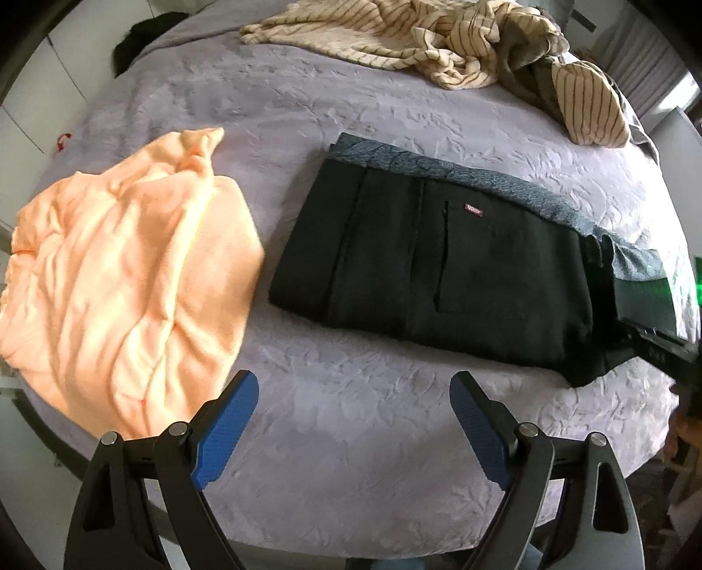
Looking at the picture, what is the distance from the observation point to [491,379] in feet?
0.662

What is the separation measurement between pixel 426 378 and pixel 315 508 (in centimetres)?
14.1

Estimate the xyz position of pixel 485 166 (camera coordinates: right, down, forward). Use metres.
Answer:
(0.149, -0.149, 0.253)

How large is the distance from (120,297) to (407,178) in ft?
0.941

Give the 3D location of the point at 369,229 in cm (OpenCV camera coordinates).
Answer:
(1.3, -5.3, 20.6)

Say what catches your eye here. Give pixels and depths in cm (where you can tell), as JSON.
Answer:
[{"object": "lilac bedspread", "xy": [351, 416], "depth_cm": 18.9}, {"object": "cream striped garment", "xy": [395, 39]}, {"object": "crumpled peach garment", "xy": [127, 280], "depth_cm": 18.7}, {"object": "striped pillow", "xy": [588, 105]}]

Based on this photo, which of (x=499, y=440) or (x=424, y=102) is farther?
(x=424, y=102)

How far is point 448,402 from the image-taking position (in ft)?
0.643

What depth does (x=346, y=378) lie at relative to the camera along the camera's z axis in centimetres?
19.6

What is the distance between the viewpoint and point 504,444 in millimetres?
62

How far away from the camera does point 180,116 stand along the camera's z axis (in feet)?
0.840

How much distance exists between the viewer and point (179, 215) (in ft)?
0.607

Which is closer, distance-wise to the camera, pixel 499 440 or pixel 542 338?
pixel 499 440

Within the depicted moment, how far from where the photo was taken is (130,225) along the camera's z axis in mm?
192

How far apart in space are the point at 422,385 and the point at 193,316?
0.188 meters

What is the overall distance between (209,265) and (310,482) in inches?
7.41

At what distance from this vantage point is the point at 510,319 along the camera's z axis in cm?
20.5

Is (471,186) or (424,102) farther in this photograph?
(424,102)
